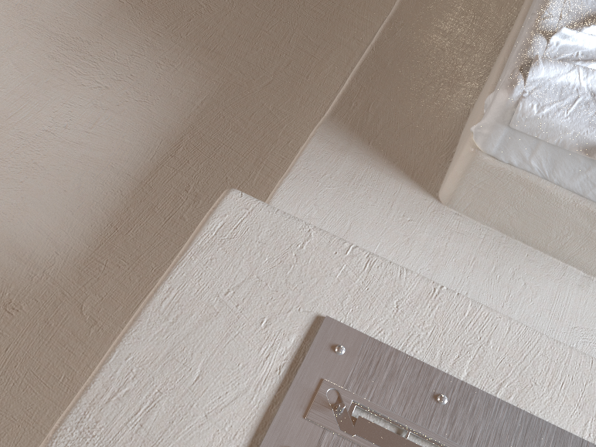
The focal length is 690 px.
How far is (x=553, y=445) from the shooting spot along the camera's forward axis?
3.60ft

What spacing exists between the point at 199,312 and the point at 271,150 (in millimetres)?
1075

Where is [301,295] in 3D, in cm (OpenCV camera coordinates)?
(1, 13, 120)

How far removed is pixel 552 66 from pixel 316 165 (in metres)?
0.65

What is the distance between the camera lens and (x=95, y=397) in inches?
41.1

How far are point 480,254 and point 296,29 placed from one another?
117 centimetres

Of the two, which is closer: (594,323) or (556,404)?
(556,404)

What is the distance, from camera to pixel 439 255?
1767 millimetres

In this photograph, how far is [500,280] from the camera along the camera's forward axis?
1.75 meters

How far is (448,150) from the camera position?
1982mm

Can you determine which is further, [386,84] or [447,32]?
[447,32]

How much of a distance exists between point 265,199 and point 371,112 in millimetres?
405

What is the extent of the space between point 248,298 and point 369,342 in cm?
22

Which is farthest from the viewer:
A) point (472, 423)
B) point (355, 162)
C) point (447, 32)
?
point (447, 32)

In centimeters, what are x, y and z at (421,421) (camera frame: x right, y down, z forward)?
(20, 32, 109)

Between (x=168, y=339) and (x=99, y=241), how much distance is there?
84 centimetres

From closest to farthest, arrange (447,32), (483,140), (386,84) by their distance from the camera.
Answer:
(483,140), (386,84), (447,32)

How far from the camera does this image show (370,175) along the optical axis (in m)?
1.88

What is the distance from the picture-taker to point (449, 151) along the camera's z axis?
1980 mm

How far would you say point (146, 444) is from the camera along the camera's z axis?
1.01 m

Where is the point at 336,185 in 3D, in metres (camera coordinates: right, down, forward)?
(0.10, -0.10, 1.84)

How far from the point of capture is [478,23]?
7.73ft

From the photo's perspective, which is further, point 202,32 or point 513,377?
point 202,32
